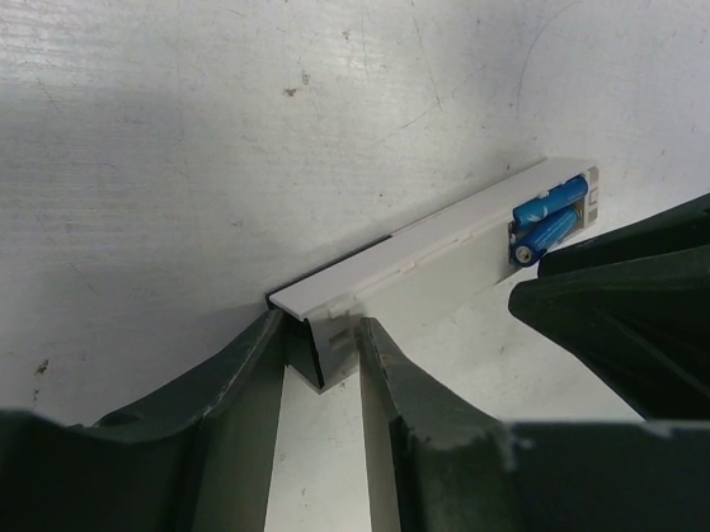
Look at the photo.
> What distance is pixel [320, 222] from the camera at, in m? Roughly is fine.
0.16 metres or so.
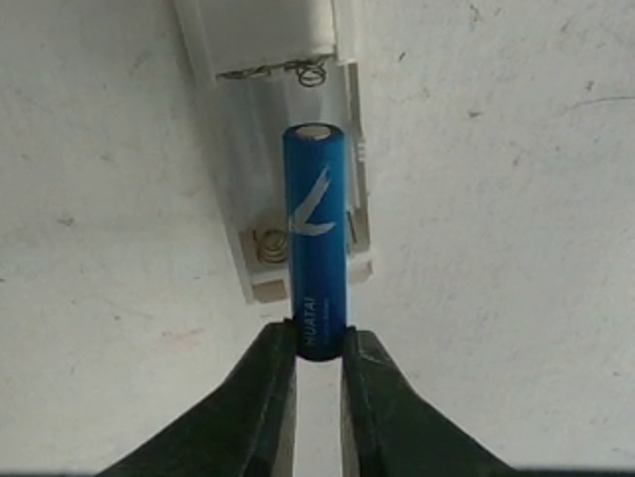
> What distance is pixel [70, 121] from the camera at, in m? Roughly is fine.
0.15 metres or so.
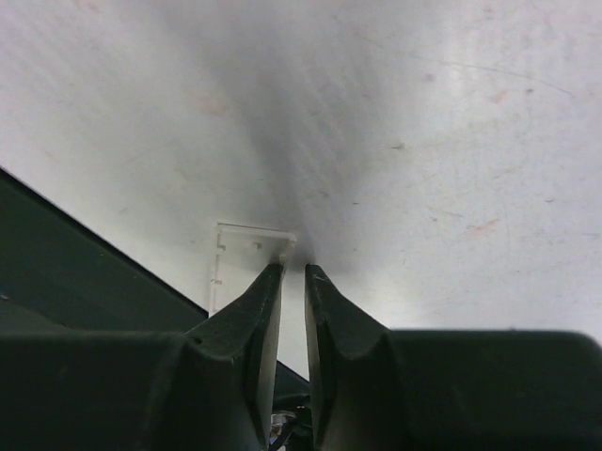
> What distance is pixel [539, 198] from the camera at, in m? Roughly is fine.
0.12 metres or so.
